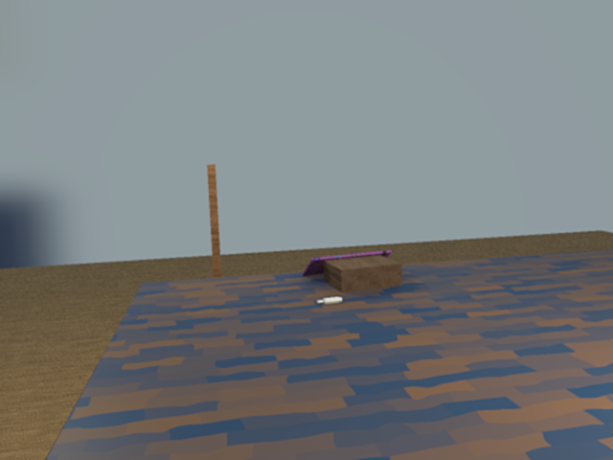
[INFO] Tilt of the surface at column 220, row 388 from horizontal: 0°
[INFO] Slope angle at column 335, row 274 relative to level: 89°
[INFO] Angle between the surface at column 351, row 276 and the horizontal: 90°
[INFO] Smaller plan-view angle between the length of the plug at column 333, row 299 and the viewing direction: 75°
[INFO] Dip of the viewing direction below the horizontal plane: 9°
